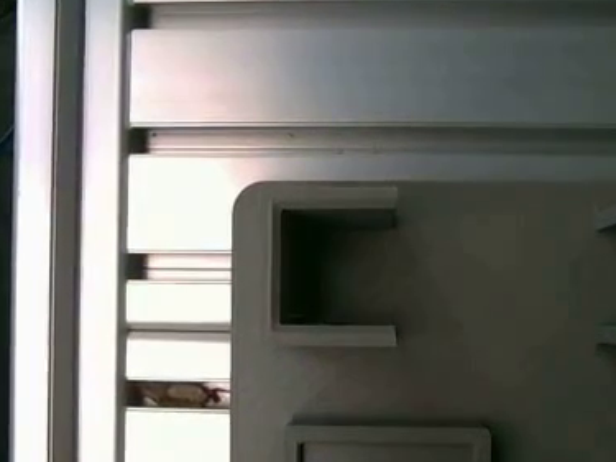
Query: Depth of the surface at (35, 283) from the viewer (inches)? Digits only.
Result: 8.1
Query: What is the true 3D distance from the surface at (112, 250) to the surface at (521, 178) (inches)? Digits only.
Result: 5.1
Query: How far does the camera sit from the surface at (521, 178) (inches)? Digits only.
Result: 7.9
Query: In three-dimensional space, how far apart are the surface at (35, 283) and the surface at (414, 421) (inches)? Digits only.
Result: 4.9
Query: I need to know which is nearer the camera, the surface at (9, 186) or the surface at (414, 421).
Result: surface at (414, 421)
